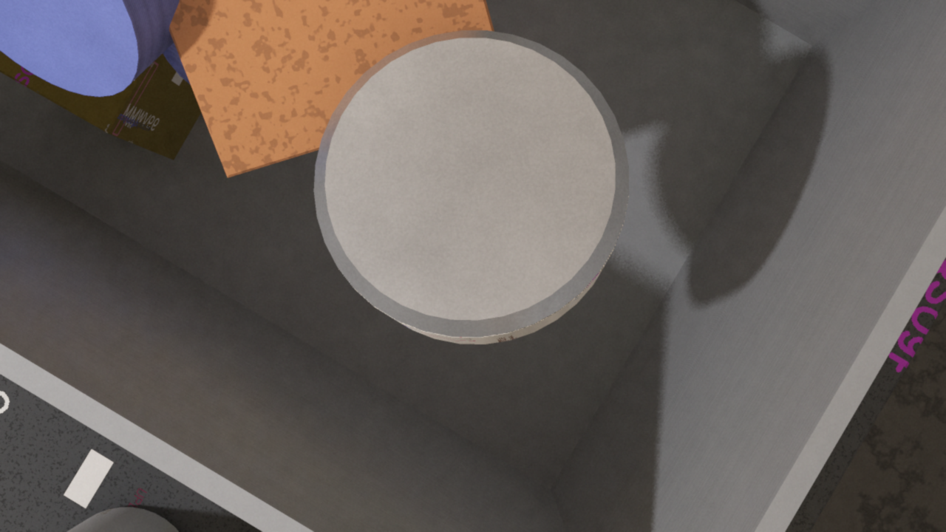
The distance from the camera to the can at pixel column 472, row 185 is 22.3 cm.
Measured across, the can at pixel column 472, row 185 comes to 8.4 cm.
